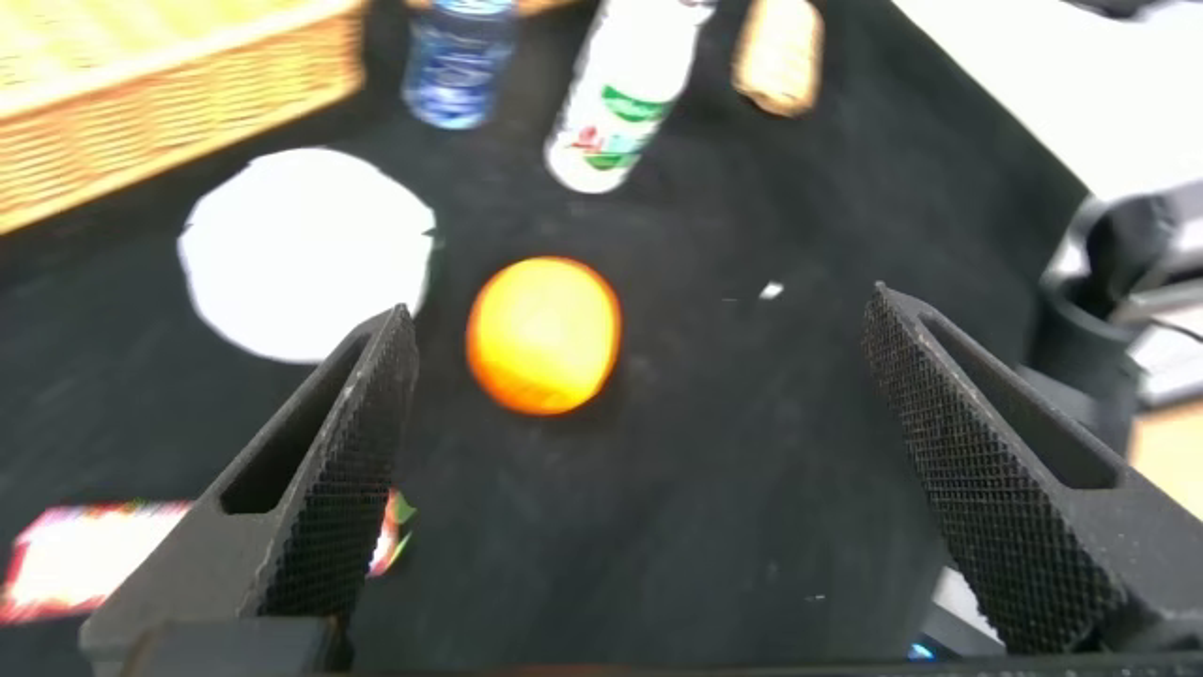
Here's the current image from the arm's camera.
> Would the orange at [546, 322] be narrow enough to fit between fingers spread 0.2 m apart?
[a] Yes
[b] No
[a]
> From the orange at [546, 322] to the blue can at [461, 53]: what is the 3D move in camera-relative left/right, up/down and forward/back?
[a] right by 0.051 m, up by 0.150 m, forward by 0.060 m
[b] right by 0.051 m, down by 0.150 m, forward by 0.060 m
[c] left by 0.051 m, down by 0.150 m, forward by 0.060 m
[d] left by 0.051 m, up by 0.150 m, forward by 0.060 m
[d]
